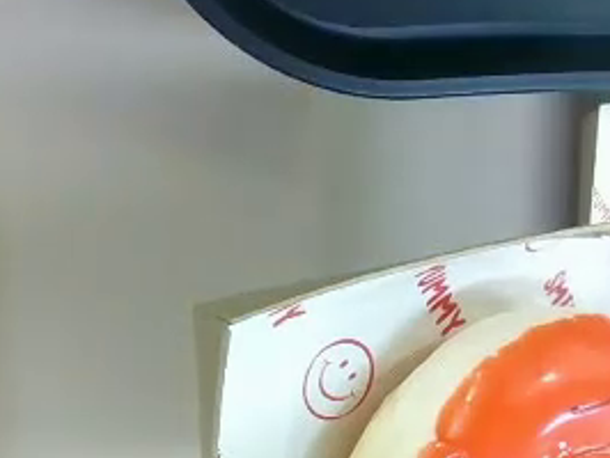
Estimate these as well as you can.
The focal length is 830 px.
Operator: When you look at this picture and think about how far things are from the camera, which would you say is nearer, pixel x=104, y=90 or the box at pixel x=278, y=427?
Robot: The box at pixel x=278, y=427, by the look of it.
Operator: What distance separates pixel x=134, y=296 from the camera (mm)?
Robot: Estimated at 322 mm.
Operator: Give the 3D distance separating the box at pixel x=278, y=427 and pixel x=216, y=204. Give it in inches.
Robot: ~7.1 in
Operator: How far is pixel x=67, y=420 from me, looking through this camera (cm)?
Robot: Looks like 32.8 cm.
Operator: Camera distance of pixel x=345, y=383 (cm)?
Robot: Somewhere near 15.1 cm.
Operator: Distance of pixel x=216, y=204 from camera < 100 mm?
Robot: no
